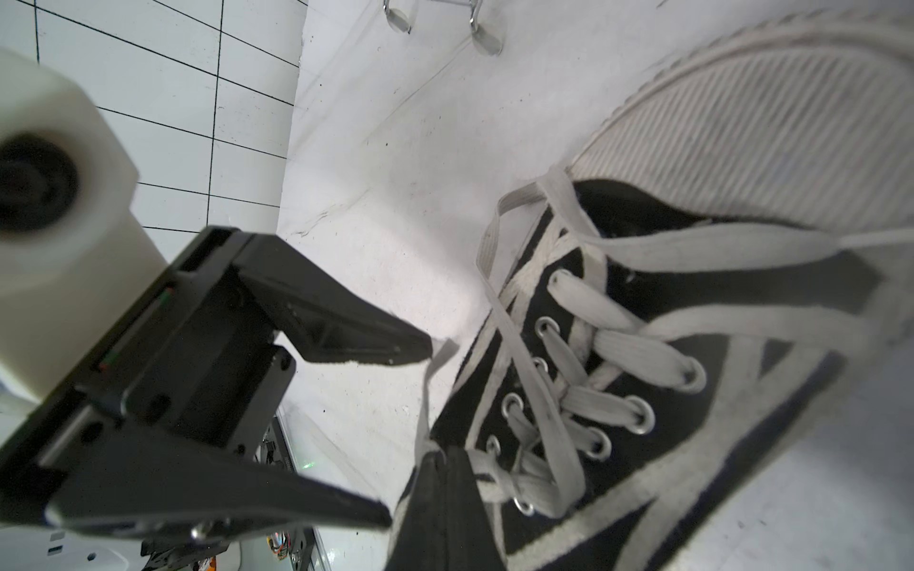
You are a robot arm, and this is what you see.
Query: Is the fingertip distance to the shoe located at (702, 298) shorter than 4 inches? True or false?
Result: True
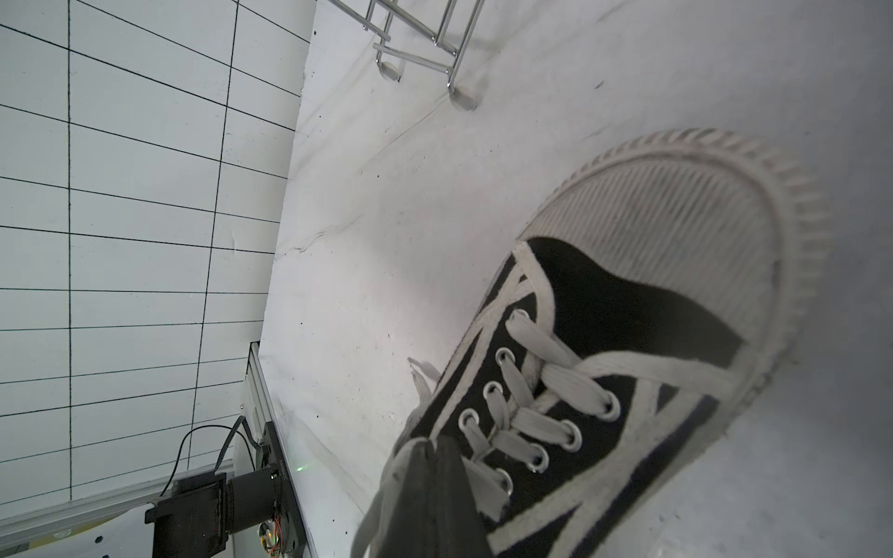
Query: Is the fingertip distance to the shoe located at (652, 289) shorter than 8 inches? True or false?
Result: True
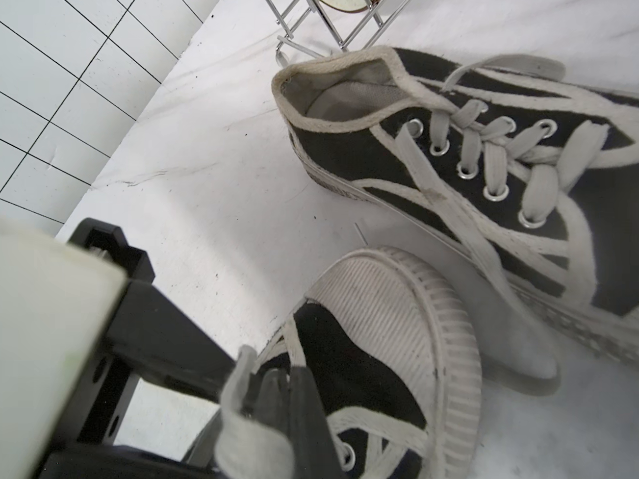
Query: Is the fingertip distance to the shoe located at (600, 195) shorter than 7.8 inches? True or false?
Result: True
